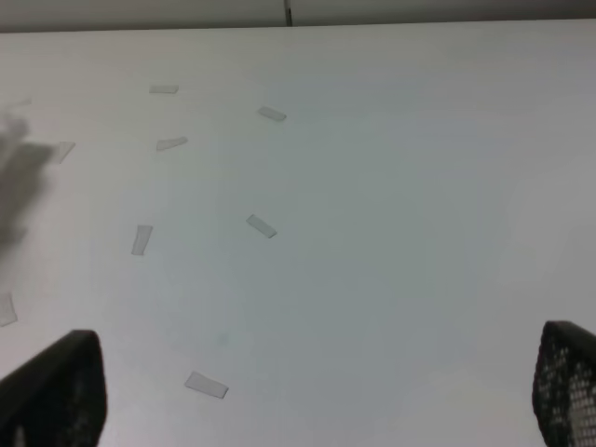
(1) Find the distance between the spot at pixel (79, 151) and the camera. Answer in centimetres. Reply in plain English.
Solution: The camera is 53.4 cm from the spot at pixel (79, 151).
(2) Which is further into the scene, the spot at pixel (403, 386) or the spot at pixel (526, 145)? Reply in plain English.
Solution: the spot at pixel (526, 145)
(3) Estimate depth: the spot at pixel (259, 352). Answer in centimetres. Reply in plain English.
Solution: Looks like 38.4 cm.
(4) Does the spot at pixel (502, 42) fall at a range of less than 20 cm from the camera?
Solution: no
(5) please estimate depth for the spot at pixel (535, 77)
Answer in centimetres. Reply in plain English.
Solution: Looks like 55.2 cm.
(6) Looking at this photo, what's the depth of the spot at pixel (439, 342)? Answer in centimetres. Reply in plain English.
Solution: Its depth is about 37.8 cm.
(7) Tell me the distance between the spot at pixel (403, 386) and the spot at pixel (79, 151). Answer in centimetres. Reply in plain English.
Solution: ~36.8 cm
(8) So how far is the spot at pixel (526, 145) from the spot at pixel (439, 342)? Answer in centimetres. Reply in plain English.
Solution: Just about 21.4 cm.
